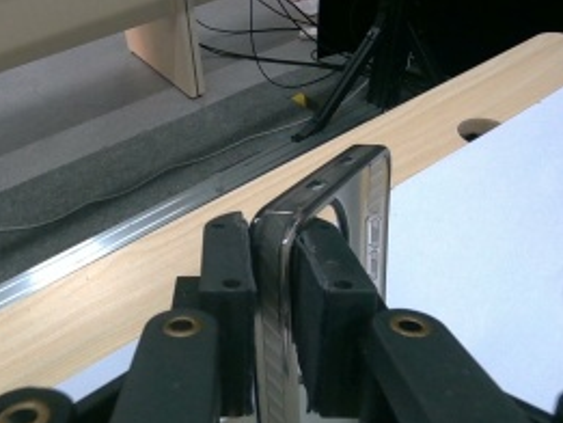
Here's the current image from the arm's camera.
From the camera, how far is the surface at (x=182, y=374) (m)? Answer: 0.059 m.
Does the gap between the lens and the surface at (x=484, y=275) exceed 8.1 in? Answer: Yes.
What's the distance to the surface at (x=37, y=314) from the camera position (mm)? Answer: 333 mm.
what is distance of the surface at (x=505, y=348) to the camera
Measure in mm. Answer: 292 mm.
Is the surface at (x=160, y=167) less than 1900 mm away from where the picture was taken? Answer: Yes.
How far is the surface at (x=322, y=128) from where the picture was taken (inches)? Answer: 61.5 in.
